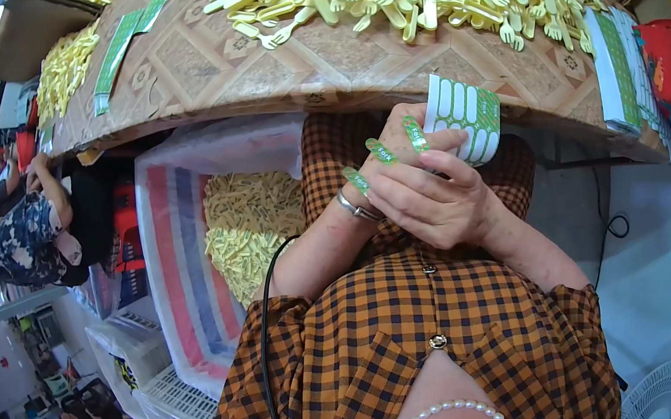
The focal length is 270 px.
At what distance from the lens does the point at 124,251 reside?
3.977ft

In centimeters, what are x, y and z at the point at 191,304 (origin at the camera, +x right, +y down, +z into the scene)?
(-55.6, 35.6, 87.4)

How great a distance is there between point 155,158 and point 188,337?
641mm

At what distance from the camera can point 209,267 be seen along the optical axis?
103.8 centimetres

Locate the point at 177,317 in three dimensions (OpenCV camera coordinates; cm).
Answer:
(-56.1, 37.2, 76.6)

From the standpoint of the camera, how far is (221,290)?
1.071m

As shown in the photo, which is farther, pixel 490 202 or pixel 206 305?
pixel 206 305

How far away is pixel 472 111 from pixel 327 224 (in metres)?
0.203

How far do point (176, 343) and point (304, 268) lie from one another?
0.797 m

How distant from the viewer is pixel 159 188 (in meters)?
0.823

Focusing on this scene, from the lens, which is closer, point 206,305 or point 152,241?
point 152,241

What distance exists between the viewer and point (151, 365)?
3.428 feet

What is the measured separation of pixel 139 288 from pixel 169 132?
95.9 centimetres

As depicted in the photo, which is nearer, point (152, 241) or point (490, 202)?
point (490, 202)

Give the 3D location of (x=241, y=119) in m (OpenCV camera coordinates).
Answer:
(-0.251, -0.243, 0.655)

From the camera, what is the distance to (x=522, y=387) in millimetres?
133

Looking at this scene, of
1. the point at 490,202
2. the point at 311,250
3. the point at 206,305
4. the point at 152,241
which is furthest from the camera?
the point at 206,305

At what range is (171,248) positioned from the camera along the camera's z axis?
2.729 ft

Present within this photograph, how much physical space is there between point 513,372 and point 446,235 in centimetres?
13.1

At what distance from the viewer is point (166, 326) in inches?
28.59

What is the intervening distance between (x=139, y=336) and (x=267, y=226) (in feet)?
3.487

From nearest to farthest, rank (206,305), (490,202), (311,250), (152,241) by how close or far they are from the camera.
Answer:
(490,202) < (311,250) < (152,241) < (206,305)

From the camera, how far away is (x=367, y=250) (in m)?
0.396
